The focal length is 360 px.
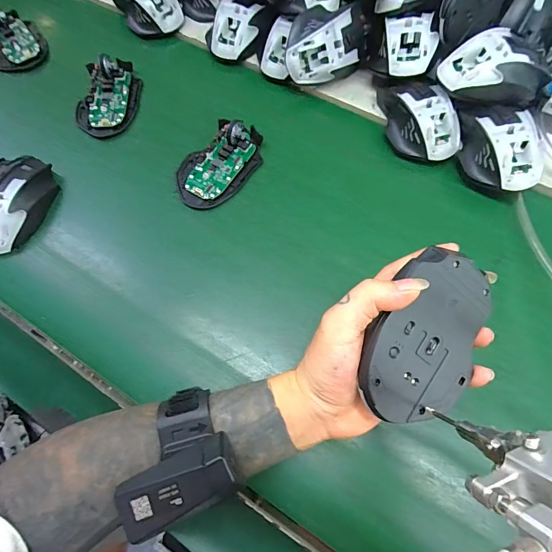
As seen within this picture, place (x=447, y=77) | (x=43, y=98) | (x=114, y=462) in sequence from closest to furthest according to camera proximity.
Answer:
(x=114, y=462) → (x=447, y=77) → (x=43, y=98)

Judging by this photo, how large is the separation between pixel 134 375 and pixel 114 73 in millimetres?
381

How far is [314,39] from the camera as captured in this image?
0.403m

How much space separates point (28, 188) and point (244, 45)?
1.025ft

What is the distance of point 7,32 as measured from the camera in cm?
49.3

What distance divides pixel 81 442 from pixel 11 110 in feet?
1.466

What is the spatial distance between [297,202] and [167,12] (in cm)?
33.3

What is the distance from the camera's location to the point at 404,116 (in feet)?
1.314

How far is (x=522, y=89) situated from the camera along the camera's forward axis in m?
0.389

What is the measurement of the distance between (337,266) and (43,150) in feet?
1.201

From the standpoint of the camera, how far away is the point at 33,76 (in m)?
0.481

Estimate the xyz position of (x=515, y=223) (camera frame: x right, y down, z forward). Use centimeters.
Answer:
(24.3, -5.3, 38.3)

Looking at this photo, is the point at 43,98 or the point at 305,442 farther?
the point at 43,98

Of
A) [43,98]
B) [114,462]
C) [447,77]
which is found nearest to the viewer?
[114,462]

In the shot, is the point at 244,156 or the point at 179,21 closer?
the point at 244,156

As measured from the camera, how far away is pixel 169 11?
0.493 meters

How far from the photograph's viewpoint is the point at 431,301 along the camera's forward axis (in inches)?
9.07

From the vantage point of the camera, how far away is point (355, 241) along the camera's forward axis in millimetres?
387

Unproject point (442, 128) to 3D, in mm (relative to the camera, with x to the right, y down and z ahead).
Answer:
(176, -156, 398)

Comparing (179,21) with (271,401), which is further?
(179,21)

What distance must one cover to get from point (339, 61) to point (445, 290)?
32.0cm

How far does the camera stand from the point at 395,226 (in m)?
0.395

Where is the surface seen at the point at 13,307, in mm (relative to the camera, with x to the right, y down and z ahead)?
(-270, 32, 363)
